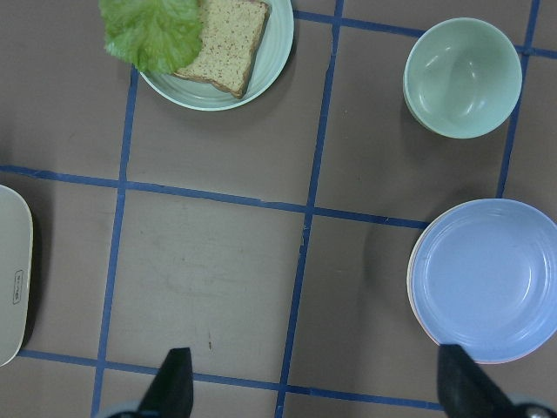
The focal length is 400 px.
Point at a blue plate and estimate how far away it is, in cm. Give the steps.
Pixel: (482, 267)
Opposite edges: (482, 199), (482, 362)
Apparent span = 362 - 199 = 163 px
Physical span ≈ 20.4 cm
Depth = focal length · physical span / apparent span = 400 · 20.4 / 163 = 50.1 cm
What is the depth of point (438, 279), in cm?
52.3
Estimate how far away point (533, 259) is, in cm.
52.1
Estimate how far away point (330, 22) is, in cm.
50.8
